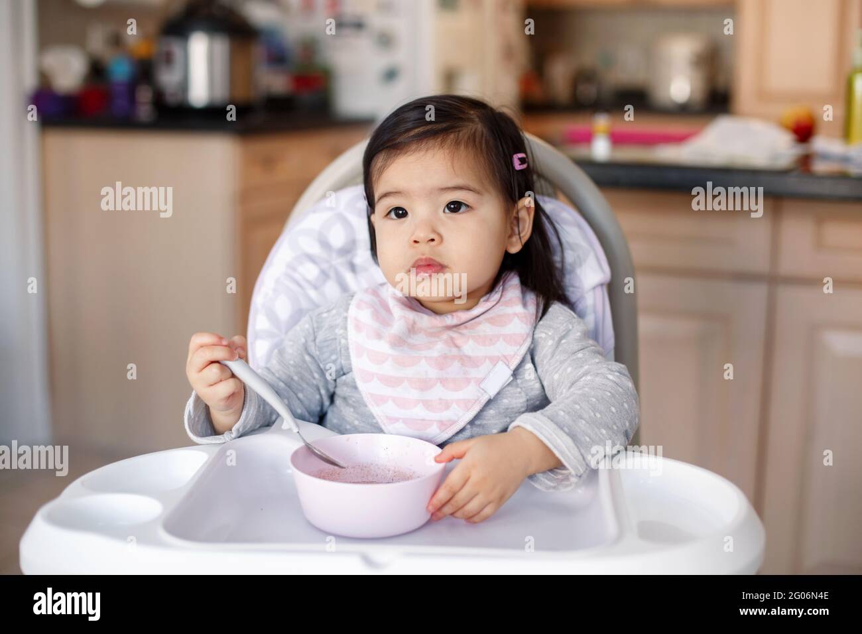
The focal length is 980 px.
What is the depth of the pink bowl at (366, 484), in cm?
77.7
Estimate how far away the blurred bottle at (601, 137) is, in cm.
192.9
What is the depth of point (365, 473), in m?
0.86
